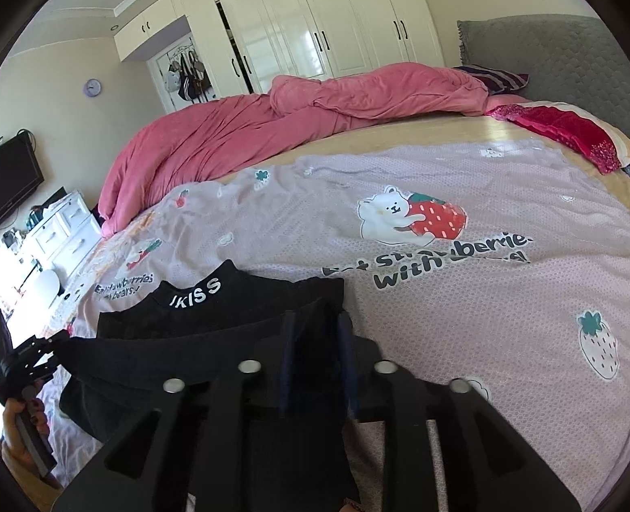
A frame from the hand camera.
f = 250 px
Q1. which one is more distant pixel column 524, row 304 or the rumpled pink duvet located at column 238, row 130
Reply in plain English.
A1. That would be the rumpled pink duvet located at column 238, row 130.

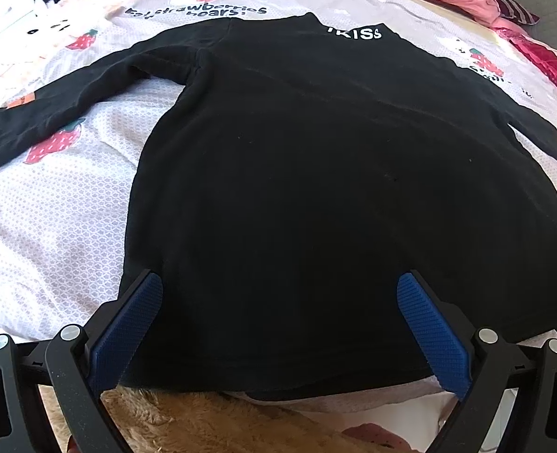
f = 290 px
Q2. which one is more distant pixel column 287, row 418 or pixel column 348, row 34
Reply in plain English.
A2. That would be pixel column 348, row 34.

